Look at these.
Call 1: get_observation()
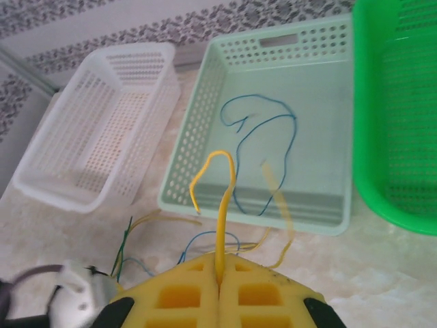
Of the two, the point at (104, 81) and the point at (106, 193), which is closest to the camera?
the point at (106, 193)

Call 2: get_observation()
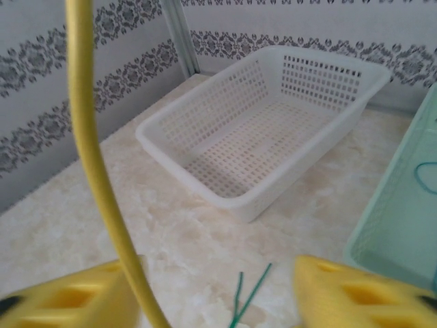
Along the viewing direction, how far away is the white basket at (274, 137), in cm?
50.4 cm

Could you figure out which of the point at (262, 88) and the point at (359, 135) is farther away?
the point at (262, 88)

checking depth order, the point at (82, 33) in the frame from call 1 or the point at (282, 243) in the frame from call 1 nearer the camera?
the point at (282, 243) in the frame from call 1

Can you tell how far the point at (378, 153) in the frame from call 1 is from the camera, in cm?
37.5 cm

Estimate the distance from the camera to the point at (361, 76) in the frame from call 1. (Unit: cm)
33.4 cm

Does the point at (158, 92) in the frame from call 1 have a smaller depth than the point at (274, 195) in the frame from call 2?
no

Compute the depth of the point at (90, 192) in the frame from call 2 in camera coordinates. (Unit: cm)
52.5 cm

